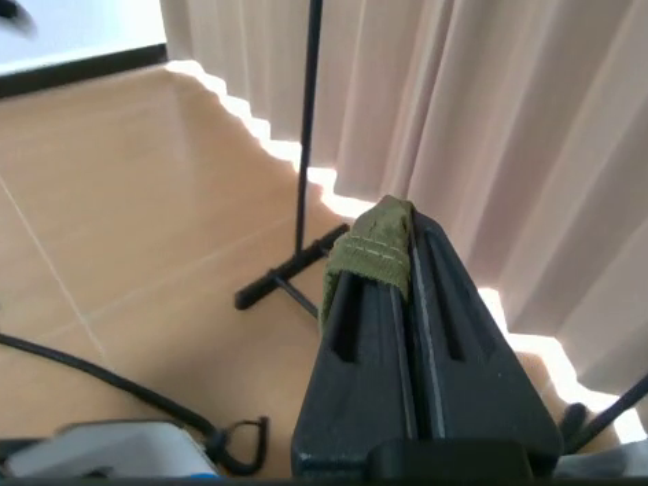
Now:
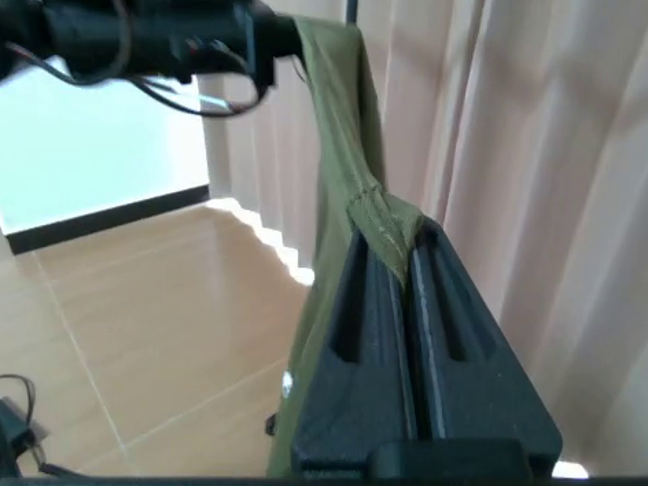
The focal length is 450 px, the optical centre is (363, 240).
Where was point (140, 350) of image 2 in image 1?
[95, 222]
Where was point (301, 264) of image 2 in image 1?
[274, 136]
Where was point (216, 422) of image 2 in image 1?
[181, 296]
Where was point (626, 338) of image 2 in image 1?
[626, 217]
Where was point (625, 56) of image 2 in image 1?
out of view
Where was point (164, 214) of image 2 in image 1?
[115, 76]
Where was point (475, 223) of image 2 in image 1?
[474, 83]
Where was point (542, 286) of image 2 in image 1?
[542, 158]
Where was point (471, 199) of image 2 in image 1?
[473, 53]
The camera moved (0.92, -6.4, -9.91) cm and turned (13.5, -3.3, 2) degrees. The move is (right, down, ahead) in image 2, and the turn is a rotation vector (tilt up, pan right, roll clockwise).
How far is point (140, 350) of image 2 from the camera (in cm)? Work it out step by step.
In image 1: (95, 222)
Lens distortion: small
Without the rotation = (95, 222) rotated by (-13.5, 3.3, -2) degrees = (125, 337)
Parallax in x = 125 - 140 = -15 px
Pixels from centre = 125 - 363 = -238 px
Depth = (focal length * move right - pixels from centre * move ahead) / parallax = (450 * 0.92 - (-238) * (-9.91)) / (-15) = (414 - 2358.58) / (-15) = -1944.58 / (-15) = 129.6 cm
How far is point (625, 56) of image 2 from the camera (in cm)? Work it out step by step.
In image 1: out of view, so can't triangulate
Estimated depth: about 68.3 cm
